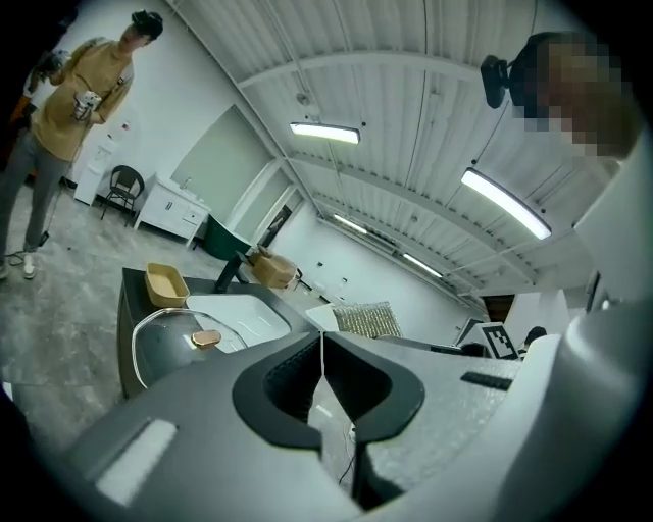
Judge whether the ceiling near [408, 143] lies more than 0.7 meters away from the camera. (Y/N)
Y
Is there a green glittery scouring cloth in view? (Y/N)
N
